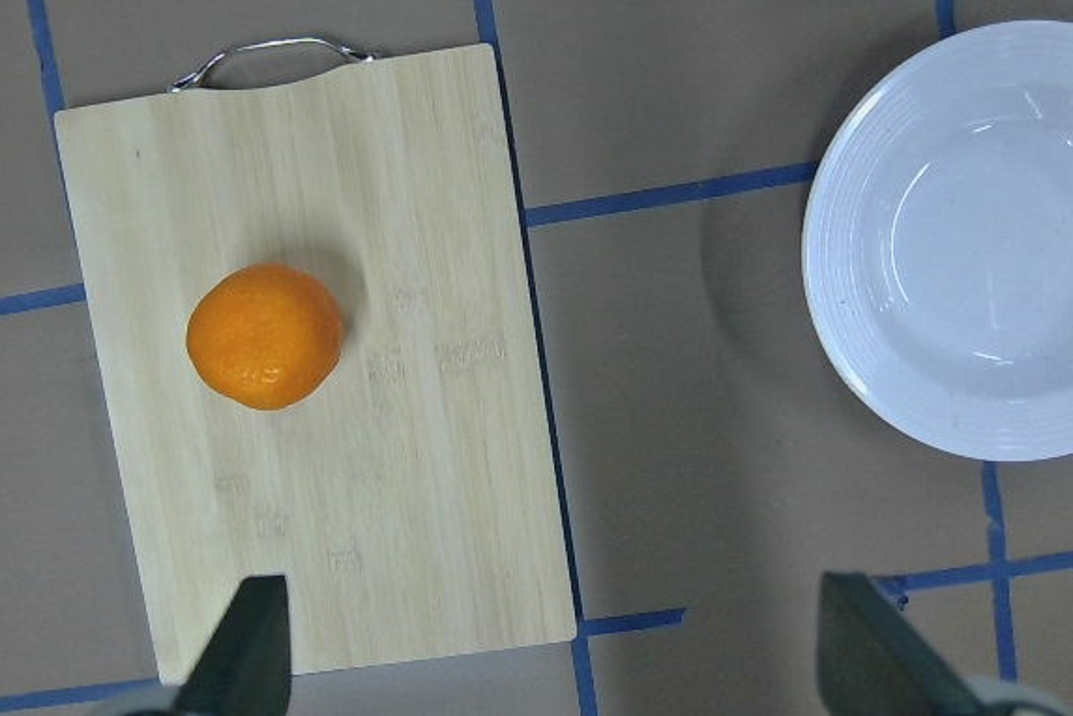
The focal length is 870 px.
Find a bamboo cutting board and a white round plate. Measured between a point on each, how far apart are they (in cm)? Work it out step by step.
Bamboo cutting board: pixel (396, 492), depth ≈ 48.9 cm
White round plate: pixel (937, 233), depth ≈ 46.9 cm
Difference across the image ≈ 32.8 cm
Depth difference = 48.9 − 46.9 = 2.0 cm
Straight-line distance = √(difference across the image² + depth difference²) = √(32.8² + 2.0²) = 32.9 cm
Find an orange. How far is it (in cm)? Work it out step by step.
Position in the image: (268, 328)
Edge pixels: (214, 388), (319, 283)
Span in the image = √((319 − 214)² + (388 − 283)²) = 148 px
True span ≈ 7.1 cm
Distance = focal length × true span ÷ span in the image = 870 × 7.1 ÷ 148 = 41.7 cm
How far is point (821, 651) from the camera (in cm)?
14.7
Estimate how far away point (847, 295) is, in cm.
45.3
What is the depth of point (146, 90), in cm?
47.9
